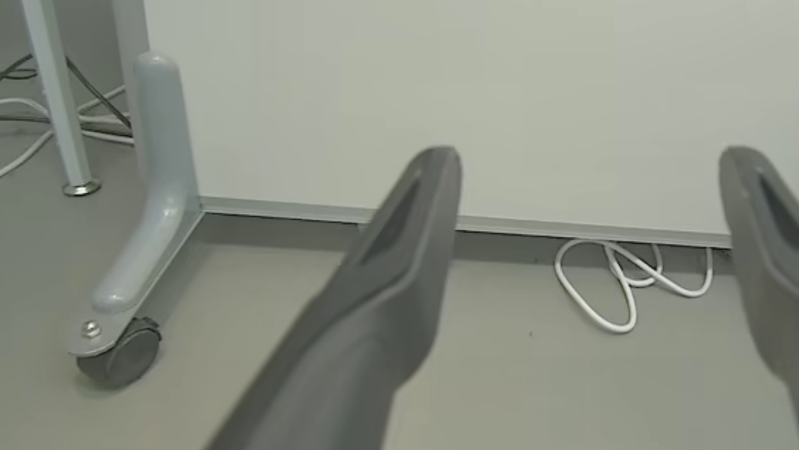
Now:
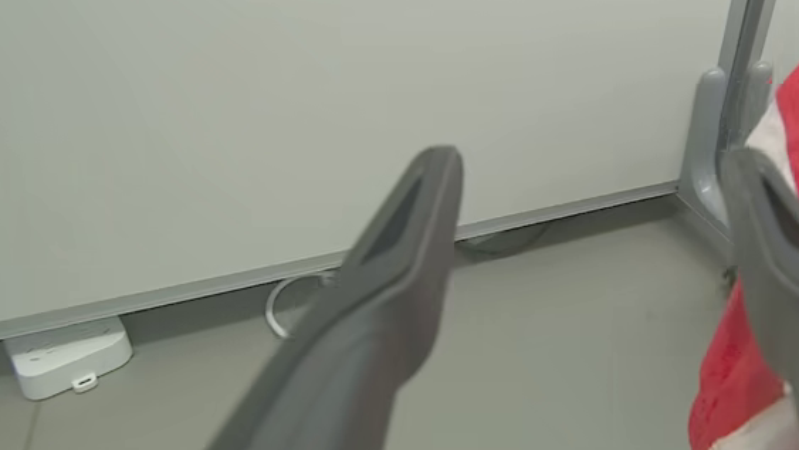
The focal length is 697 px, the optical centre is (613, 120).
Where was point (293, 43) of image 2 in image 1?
[650, 34]
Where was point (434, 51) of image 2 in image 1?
[766, 67]
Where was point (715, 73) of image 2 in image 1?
out of view
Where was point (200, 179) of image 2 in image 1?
[544, 134]
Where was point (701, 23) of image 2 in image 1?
out of view
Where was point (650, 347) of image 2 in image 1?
out of view
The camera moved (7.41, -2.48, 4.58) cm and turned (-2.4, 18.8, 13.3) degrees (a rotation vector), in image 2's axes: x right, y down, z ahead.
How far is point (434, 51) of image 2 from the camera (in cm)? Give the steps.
Match in image 1: (766, 67)
Lens distortion: small
Corrected for the turn = (766, 67) rotated by (2.4, -18.8, -13.3) degrees = (517, 31)
Disparity in x = 517 − 434 = 83 px
Pixels from centre = 517 − 613 = -96 px
Depth = (focal length × move right − pixels from centre × move ahead) / disparity = (697 × 7.41 − (-96) × 4.58) / 83 = (5164.77 − (-439.68)) / 83 = 5604.45 / 83 = 67.5 cm
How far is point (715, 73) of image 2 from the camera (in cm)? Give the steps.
Match in image 1: out of view, so can't triangulate
Depth ≈ 86.8 cm
